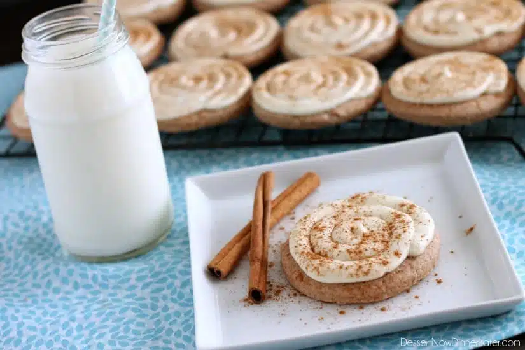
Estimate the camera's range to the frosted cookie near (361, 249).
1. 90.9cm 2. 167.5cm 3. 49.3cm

3

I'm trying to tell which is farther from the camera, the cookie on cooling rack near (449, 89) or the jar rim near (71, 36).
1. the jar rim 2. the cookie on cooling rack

2

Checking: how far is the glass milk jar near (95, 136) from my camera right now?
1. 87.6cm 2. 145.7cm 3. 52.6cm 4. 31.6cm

3

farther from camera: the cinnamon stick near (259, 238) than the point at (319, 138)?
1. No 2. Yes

1

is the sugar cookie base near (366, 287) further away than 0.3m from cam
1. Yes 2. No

1

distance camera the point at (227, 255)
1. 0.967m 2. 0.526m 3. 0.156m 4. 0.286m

2

